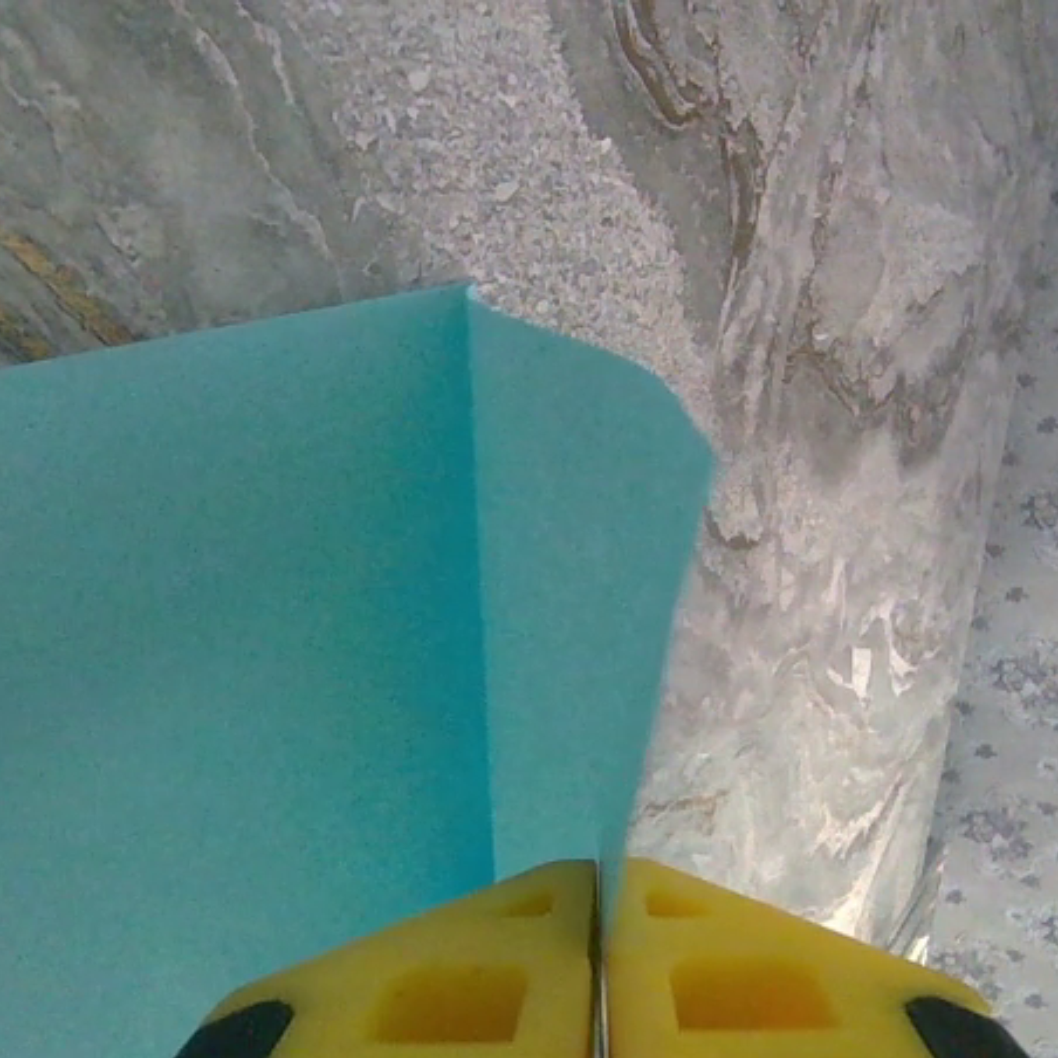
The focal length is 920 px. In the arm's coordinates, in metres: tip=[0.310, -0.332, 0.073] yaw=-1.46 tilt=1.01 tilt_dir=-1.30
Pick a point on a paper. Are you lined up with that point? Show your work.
Paper: pixel (246, 642)
Spot straight below the gripper: (256, 764)
Error right in the image ≈ 0.001 m
Error up in the image ≈ 0.018 m
Image right, in the arm's axes = (cos(yaw), sin(yaw)) = (cos(-1.46), sin(-1.46)) = (0.111, -0.994)
Image up, in the arm's axes = (-sin(yaw), cos(yaw)) = (0.994, 0.111)
Move = error right * image right + error up * image up = 0.001 * (0.111, -0.994) + 0.018 * (0.994, 0.111) = (0.018, 0.001) m
Goal = tip + move = (0.310, -0.332) + (0.018, 0.001) = (0.328, -0.331) m
Distance to move = sqrt(0.018^2 + 0.001^2) = 0.018 m
Lined up (within 0.02 m)? 0.018 < 0.02, so yes
